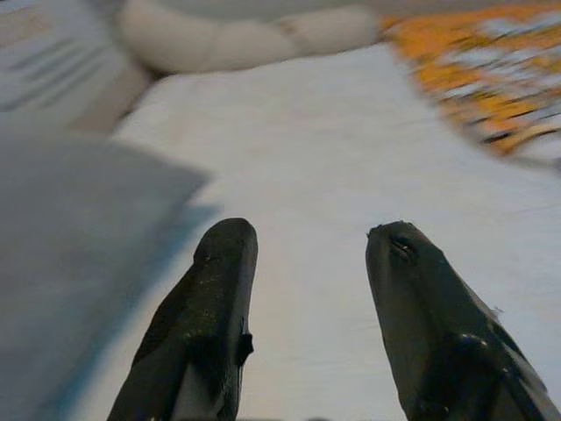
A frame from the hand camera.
point (x=264, y=39) distance to camera: 37.4 in
camera depth of point (x=496, y=211): 15.3 in
viewer distance to point (x=538, y=40): 32.8 in
distance from camera to point (x=415, y=105): 25.5 in
more remote of point (x=401, y=172) and point (x=1, y=219): Point (x=401, y=172)
